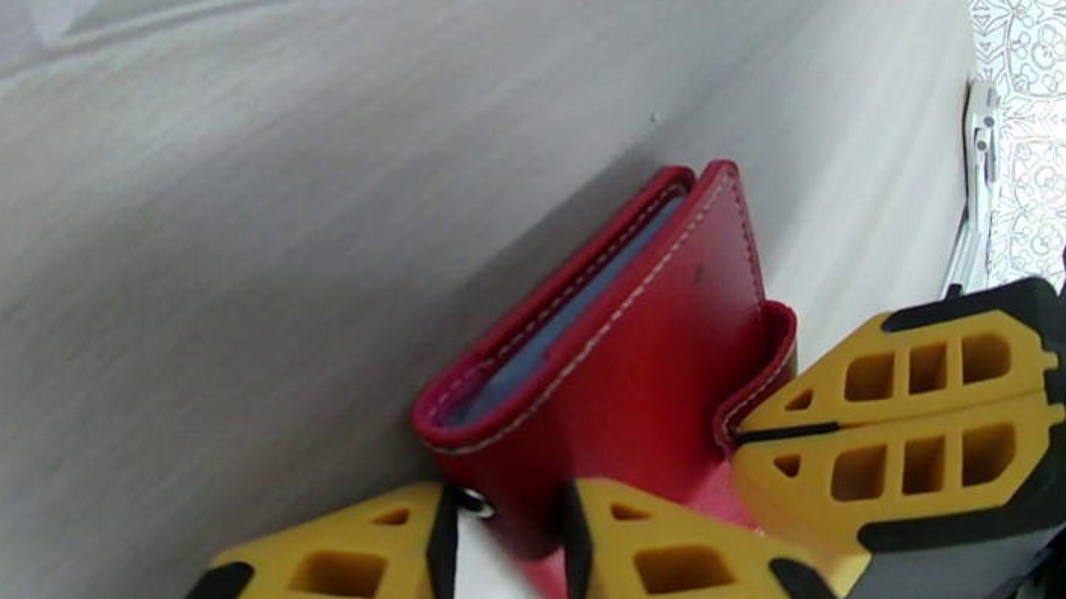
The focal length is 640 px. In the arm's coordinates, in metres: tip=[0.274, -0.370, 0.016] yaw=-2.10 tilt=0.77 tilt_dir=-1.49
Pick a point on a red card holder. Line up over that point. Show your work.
Red card holder: pixel (619, 362)
Going straight down, the gripper lands at: (502, 523)
Gap right in the picture ≈ 0.015 m
Gap up in the picture ≈ 0.026 m
Picture right, in the arm's axes = (cos(yaw), sin(yaw)) = (cos(-2.10), sin(-2.10)) = (-0.505, -0.863)
Picture up, in the arm's axes = (-sin(yaw), cos(yaw)) = (0.863, -0.505)
Move = gap right × picture right + gap up × picture up = 0.015 × (-0.505, -0.863) + 0.026 × (0.863, -0.505) = (0.015, -0.026) m
Goal = tip + move = (0.274, -0.370) + (0.015, -0.026) = (0.289, -0.396) m
Distance to move = √(0.015² + (-0.026)²) = 0.030 m
Lined up before moving (within 0.02 m)? 0.030 ≥ 0.02, so no
